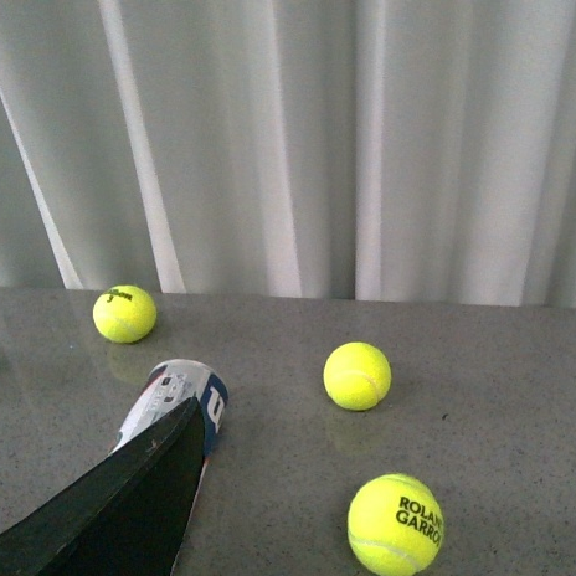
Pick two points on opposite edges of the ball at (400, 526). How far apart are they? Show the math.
Real size: about 6.6 cm
Edges: (348, 526), (443, 526)
Size in pixels = 443 - 348 = 95 px
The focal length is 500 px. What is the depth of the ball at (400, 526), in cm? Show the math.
Distance from the camera = focal length * real size / size in pixels = 500 * 6.6 / 95 = 34.7 cm
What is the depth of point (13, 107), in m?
0.562
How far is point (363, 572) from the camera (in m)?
0.354
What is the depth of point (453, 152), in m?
0.610
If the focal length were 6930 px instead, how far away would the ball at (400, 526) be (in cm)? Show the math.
Distance from the camera = focal length * real size / size in pixels = 6930 * 6.6 / 95 = 481.5 cm
